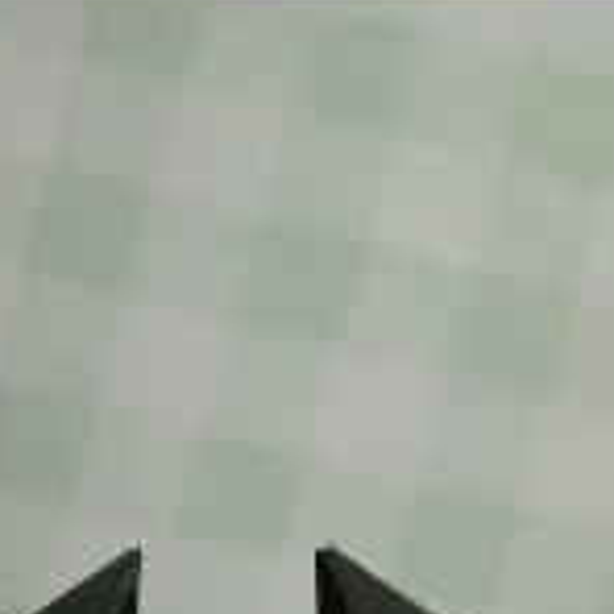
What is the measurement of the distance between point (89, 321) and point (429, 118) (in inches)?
5.74

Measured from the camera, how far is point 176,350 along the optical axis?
1.136 ft

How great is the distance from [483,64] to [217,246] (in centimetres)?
11.9

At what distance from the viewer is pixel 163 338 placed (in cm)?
34.6

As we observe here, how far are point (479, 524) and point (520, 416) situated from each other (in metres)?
0.043

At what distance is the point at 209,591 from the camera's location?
13.52 inches

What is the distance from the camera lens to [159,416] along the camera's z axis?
1.129 feet

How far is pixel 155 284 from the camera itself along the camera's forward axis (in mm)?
347

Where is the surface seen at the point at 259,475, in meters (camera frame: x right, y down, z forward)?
(-0.017, 0.062, 0.347)

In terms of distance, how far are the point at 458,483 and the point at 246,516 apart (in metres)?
0.079

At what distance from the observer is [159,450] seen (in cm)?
34.4

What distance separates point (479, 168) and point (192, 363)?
0.419 feet

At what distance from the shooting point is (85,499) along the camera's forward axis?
0.340 metres

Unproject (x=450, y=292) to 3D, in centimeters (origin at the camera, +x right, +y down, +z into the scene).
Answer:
(5.3, -0.5, 35.9)

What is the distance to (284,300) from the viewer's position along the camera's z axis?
35.2cm

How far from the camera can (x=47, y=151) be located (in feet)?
1.135

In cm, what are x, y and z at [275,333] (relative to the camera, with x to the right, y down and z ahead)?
(-1.1, 1.0, 35.1)

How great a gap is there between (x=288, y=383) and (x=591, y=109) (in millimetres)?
151
